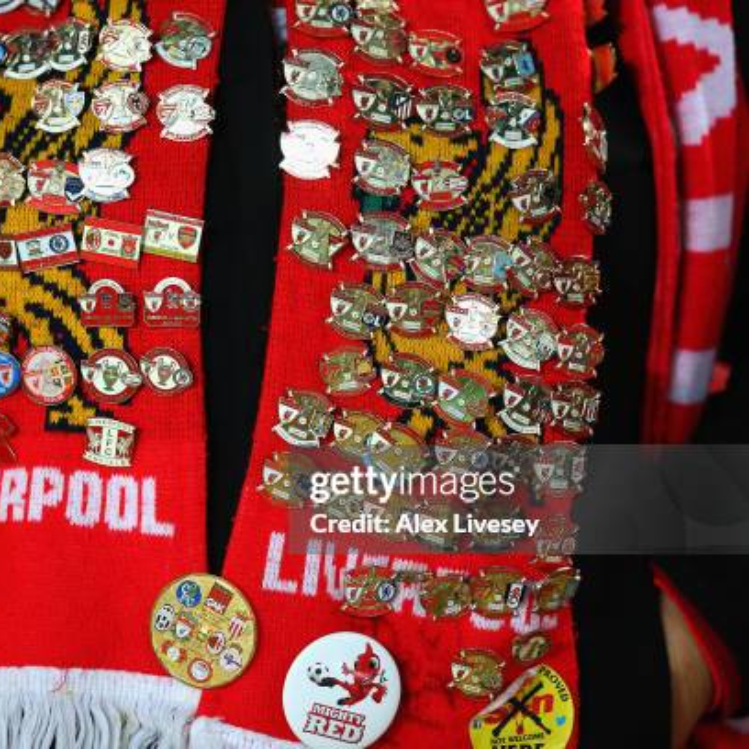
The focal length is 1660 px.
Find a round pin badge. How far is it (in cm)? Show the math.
Location: (202, 630)
Opposite edges: (184, 577), (223, 685)
Size in the image = √((223 − 184)² + (685 − 577)²) = 115 px
Physical size ≈ 5.6 cm
Distance = focal length × physical size ÷ size in the image = 1660 × 5.6 ÷ 115 = 80.8 cm
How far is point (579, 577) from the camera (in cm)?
83.2
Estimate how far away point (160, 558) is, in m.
0.812
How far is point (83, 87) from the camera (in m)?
0.835
